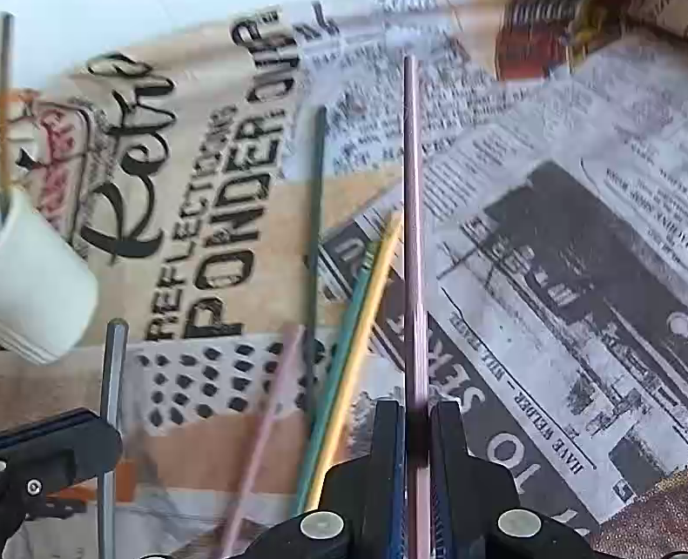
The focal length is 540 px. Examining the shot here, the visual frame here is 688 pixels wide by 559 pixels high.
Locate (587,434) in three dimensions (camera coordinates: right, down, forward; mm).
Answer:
(102, 66, 205)

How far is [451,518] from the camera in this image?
3.14 inches

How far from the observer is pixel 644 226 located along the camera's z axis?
247 mm

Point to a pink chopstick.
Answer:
(414, 235)

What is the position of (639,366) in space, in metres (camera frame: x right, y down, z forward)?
(0.132, 0.039, 0.213)

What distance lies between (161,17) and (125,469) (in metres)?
0.364

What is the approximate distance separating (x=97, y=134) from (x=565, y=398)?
18.22 inches

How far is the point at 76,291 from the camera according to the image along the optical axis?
1.052 ft

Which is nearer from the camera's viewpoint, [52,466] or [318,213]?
[52,466]

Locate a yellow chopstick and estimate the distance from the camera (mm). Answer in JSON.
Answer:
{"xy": [367, 313], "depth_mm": 266}

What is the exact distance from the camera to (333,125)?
1.191 feet

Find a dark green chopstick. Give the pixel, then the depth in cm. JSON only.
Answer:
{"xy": [316, 218], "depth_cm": 31.9}

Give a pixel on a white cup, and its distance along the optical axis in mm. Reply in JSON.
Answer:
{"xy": [23, 279], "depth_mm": 278}

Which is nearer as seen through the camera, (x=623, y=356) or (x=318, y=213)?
(x=623, y=356)

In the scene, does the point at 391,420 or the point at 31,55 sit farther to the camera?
the point at 31,55

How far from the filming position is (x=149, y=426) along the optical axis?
0.902ft

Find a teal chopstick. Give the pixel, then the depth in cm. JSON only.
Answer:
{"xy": [331, 387], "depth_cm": 25.1}

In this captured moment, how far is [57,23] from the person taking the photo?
1.345ft

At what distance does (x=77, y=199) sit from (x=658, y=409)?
0.445m

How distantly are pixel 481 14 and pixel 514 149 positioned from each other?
0.148 m

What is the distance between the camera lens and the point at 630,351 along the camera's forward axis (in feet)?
0.717

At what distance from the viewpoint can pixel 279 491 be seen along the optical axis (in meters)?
0.234
